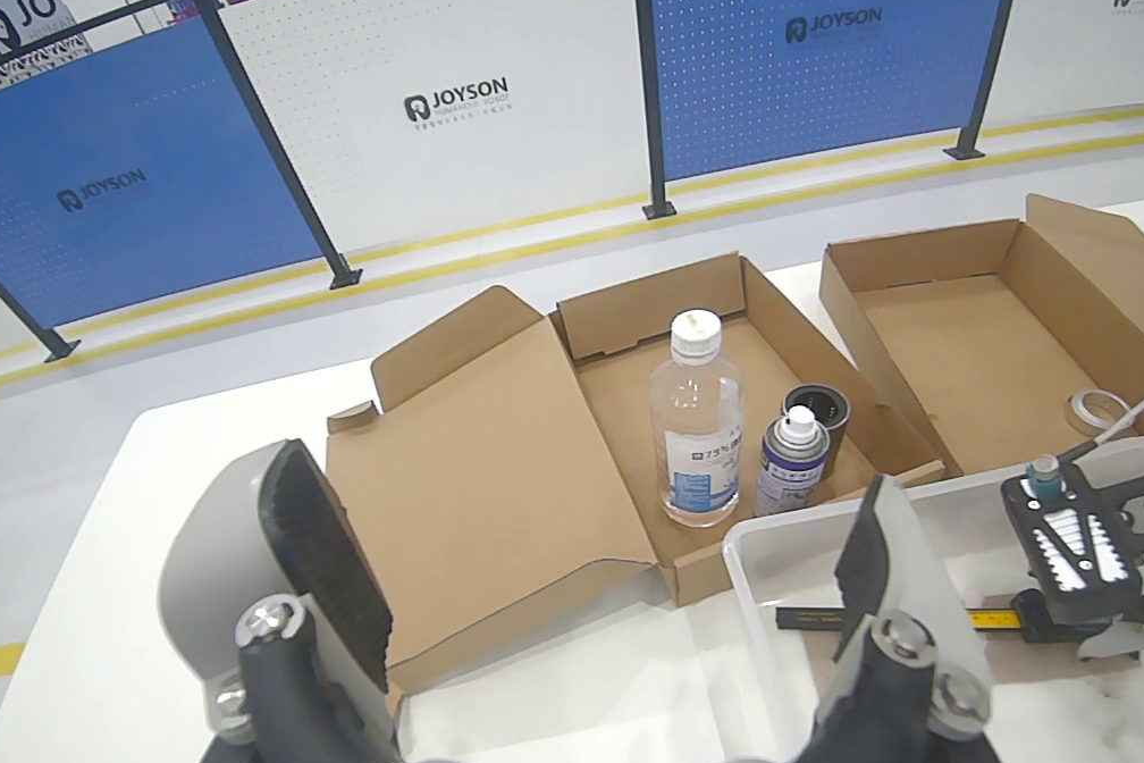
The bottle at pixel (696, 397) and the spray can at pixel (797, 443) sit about 3 in from each other.
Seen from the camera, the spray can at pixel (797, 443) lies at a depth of 14 in.
